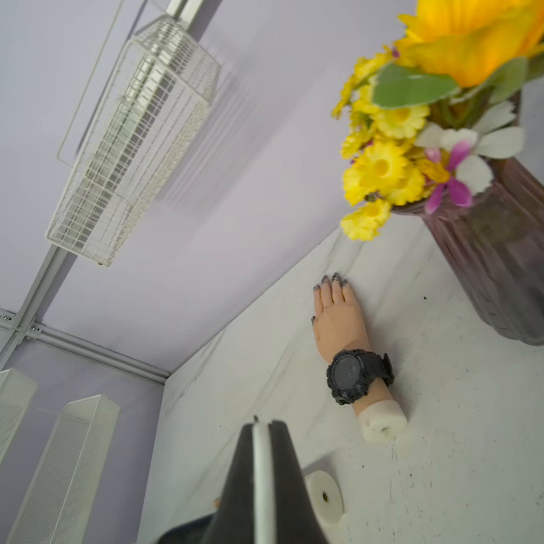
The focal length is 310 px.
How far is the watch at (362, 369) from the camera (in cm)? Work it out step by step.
Real span ≈ 7.7 cm
Endpoints: (328, 386), (388, 357)
Span in pixels = √((388 − 328)² + (386 − 357)²) = 67 px
Distance = focal length × real span / span in pixels = 310 × 7.7 / 67 = 35.6 cm
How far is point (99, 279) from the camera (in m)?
0.69
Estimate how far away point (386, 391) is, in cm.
33.7
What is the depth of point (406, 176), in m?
0.16
